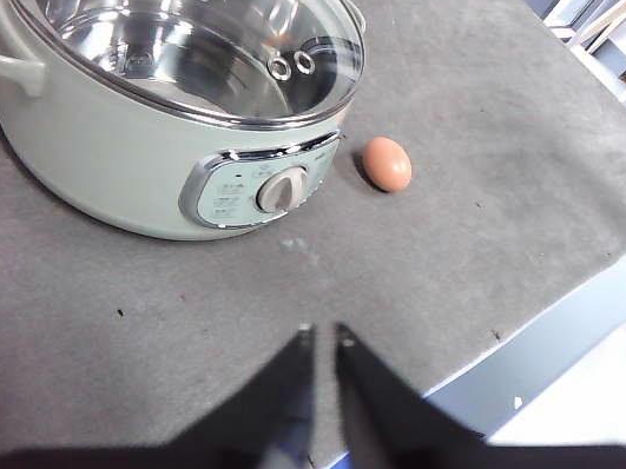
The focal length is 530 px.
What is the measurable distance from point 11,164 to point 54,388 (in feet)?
0.55

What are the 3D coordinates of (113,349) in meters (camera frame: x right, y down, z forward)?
(-0.124, 0.072, 0.339)

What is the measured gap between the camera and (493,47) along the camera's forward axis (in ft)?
2.70

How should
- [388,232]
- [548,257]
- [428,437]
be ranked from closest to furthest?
[428,437] < [388,232] < [548,257]

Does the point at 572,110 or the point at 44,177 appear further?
the point at 572,110

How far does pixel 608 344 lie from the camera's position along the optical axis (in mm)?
522

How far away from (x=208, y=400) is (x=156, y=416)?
0.03 metres

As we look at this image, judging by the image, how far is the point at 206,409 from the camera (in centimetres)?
34.1

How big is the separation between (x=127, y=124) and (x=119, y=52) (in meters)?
0.16

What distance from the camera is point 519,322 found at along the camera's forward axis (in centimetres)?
50.2

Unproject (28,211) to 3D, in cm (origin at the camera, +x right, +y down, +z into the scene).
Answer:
(-19.2, -1.6, 36.9)

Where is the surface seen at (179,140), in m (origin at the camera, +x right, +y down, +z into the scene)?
(-0.074, -0.052, 0.301)

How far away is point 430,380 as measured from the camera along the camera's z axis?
423 millimetres

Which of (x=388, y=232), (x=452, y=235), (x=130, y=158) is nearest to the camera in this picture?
(x=130, y=158)

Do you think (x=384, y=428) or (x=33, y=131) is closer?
(x=384, y=428)

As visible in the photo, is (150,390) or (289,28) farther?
(289,28)

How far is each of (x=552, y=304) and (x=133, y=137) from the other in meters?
0.43

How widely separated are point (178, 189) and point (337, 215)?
0.623 ft

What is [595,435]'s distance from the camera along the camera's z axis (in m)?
0.45

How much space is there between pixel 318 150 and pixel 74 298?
7.23 inches

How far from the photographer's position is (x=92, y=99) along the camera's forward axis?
290 millimetres

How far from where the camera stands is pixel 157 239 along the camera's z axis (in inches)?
15.60

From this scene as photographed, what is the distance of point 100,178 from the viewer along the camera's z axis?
33.0 cm
